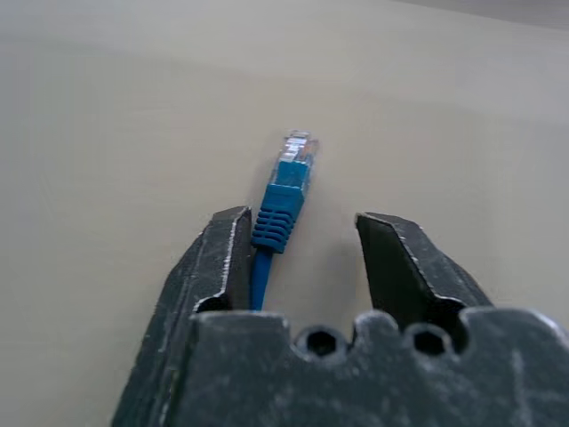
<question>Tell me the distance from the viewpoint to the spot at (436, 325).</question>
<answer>Around 6.5 cm.</answer>
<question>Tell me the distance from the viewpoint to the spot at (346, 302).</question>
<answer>Around 10.4 cm.</answer>
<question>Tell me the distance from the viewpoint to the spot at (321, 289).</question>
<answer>Around 10.6 cm.</answer>
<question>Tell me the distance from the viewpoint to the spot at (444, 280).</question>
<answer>Around 6.6 cm.</answer>
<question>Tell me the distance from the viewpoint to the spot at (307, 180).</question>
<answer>Around 11.5 cm.</answer>
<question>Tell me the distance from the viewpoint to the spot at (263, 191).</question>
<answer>Around 12.4 cm.</answer>
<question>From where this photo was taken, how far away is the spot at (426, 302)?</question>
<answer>I'd say 6.4 cm.</answer>
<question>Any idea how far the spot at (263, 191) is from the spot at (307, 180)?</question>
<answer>Somewhere around 1.7 cm.</answer>
